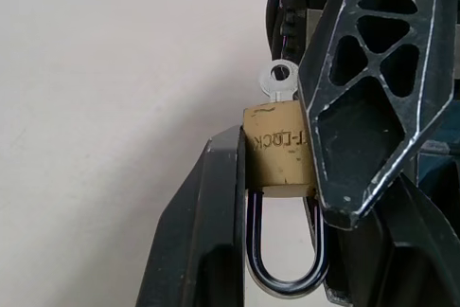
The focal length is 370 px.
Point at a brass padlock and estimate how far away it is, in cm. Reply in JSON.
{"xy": [277, 158], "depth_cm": 8.5}
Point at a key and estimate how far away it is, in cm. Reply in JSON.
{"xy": [281, 80], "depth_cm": 10.9}
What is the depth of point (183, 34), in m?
0.400
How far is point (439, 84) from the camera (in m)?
0.065
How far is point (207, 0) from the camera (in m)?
0.474
